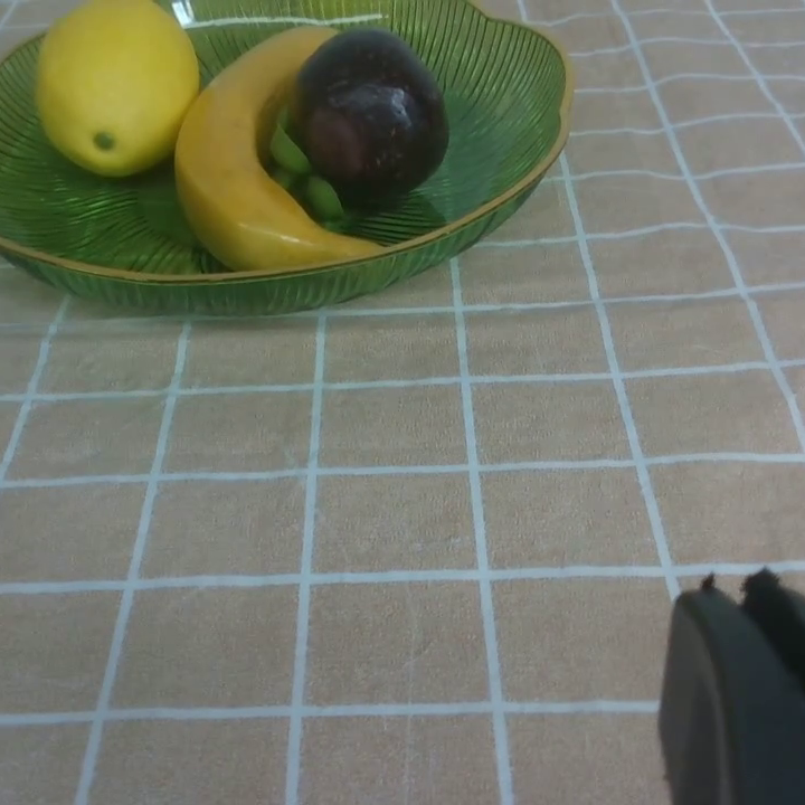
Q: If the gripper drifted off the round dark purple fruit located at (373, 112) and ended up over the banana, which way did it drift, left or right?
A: left
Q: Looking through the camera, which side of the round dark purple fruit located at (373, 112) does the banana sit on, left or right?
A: left
